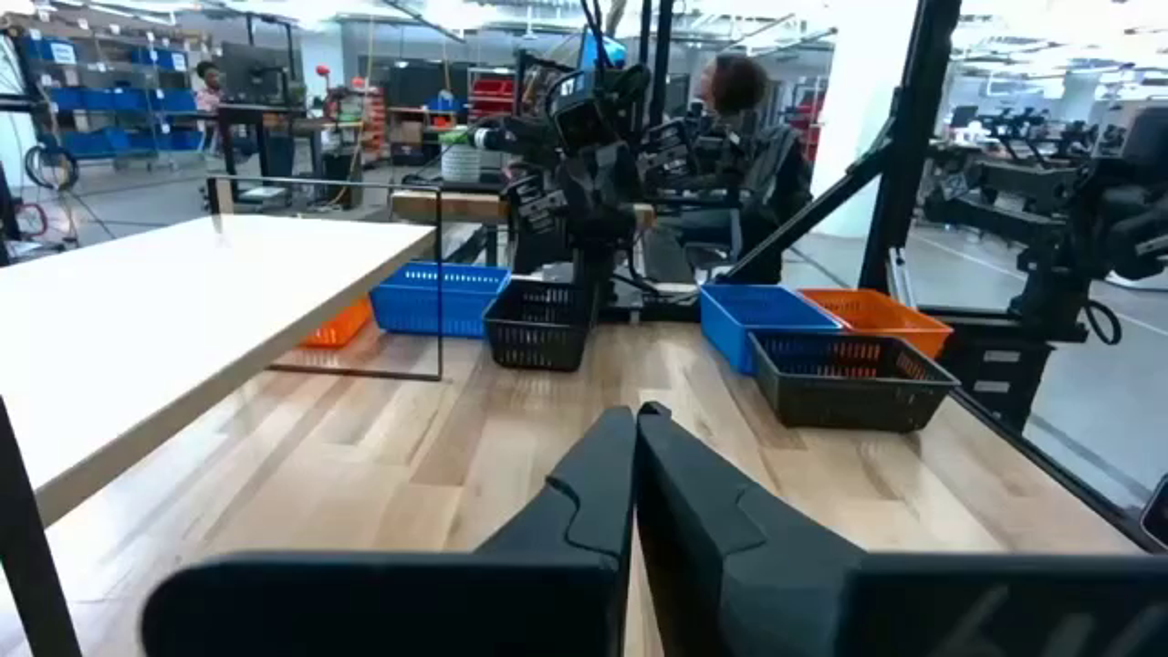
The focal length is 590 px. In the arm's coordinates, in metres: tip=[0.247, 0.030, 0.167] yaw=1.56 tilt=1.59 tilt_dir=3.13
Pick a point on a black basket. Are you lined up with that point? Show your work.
Black basket: at (842, 382)
Going straight down, the gripper lands: below the picture
Gap right in the picture ≈ 0.204 m
Gap up in the picture ≈ 0.344 m
Picture right, in the arm's axes = (cos(yaw), sin(yaw)) = (cos(1.56), sin(1.56)) = (0.011, 1.000)
Picture up, in the arm's axes = (-sin(yaw), cos(yaw)) = (-1.000, 0.011)
Move = gap right * picture right + gap up * picture up = 0.204 * (0.011, 1.000) + 0.344 * (-1.000, 0.011) = (-0.342, 0.208) m
New position = tip + move = (0.247, 0.030) + (-0.342, 0.208) = (-0.095, 0.238) m
Distance to move = sqrt((-0.342)^2 + 0.208^2) = 0.400 m
Lined up (within 0.02 m)? 0.400 >= 0.02, so no
